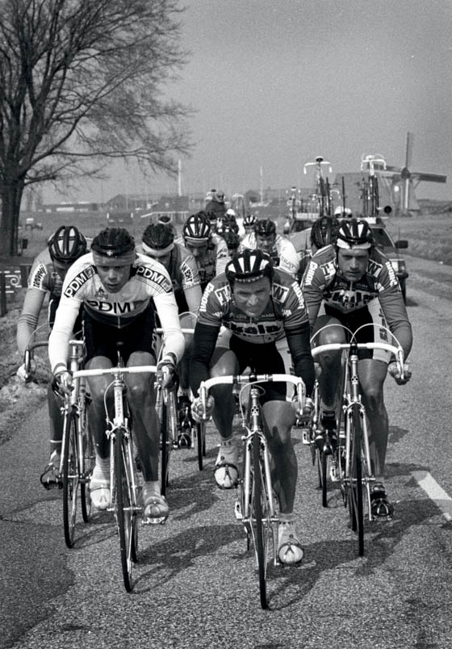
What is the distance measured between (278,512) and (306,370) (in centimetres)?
87

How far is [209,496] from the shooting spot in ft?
25.1

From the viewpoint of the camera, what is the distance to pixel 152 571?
19.3 feet

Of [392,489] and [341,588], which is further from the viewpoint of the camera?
[392,489]

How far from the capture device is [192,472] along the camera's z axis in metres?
8.42

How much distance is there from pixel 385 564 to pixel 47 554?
6.75 ft

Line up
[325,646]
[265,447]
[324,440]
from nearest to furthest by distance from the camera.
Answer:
[325,646]
[265,447]
[324,440]

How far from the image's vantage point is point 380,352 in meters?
6.94

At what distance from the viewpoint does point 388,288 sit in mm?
7160

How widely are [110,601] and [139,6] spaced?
37.0 metres

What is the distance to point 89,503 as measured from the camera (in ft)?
23.5

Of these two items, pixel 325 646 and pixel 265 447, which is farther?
pixel 265 447

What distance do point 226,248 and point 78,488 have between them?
4.59 metres

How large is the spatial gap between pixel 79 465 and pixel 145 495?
69 centimetres

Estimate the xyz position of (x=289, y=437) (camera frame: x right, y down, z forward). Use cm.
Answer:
(37, 66, 584)

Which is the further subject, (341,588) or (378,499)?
(378,499)

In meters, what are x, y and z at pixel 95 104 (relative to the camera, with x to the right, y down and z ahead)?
(-5.36, -9.05, 41.31)

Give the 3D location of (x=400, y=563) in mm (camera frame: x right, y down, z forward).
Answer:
(1021, 1394, 5867)

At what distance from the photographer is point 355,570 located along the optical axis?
5.77 meters

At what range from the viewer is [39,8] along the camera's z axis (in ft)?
132

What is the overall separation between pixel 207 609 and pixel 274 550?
2.13 ft

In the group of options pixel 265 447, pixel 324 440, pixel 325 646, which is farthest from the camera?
pixel 324 440

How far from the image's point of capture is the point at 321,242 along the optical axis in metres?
9.88
